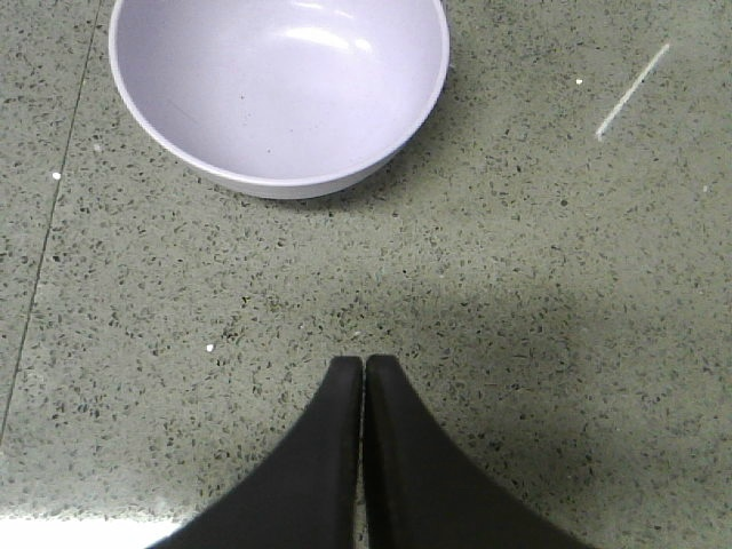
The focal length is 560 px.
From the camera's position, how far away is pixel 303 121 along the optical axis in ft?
0.884

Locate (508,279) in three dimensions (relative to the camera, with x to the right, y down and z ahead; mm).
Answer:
(66, 11, 263)

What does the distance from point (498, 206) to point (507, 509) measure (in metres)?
0.220

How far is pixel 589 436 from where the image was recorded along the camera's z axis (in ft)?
0.795

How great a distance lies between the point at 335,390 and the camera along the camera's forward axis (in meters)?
0.099

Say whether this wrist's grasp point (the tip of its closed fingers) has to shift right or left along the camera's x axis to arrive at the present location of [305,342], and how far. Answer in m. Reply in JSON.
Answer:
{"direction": "left", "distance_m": 0.026}

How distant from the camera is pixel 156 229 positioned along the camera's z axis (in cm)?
25.8

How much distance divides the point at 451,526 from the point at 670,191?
0.271 metres

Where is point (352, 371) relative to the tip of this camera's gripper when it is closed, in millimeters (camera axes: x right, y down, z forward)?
(-3, -8, -13)

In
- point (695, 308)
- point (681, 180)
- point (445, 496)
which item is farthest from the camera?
point (681, 180)

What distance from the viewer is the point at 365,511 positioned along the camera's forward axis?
107 millimetres

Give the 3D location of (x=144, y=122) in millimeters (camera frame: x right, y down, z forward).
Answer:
(-81, -49, 209)

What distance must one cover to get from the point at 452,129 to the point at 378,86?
0.148ft

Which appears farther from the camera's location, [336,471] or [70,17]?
[70,17]

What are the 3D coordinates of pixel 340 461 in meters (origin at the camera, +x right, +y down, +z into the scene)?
(-0.003, 0.028, 0.078)

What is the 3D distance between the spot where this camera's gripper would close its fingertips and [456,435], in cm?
13.2

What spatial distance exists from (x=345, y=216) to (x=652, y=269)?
146 millimetres

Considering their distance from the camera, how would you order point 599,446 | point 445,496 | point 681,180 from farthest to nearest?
1. point 681,180
2. point 599,446
3. point 445,496

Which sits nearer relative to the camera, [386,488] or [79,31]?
[386,488]

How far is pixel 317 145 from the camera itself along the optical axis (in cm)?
26.5

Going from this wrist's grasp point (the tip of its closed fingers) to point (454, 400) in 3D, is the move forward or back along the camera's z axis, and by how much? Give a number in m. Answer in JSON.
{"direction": "forward", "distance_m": 0.122}

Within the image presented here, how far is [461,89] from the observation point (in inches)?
11.59

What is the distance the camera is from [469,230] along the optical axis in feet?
0.884

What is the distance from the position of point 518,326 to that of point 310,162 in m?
0.120

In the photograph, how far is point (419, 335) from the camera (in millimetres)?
251
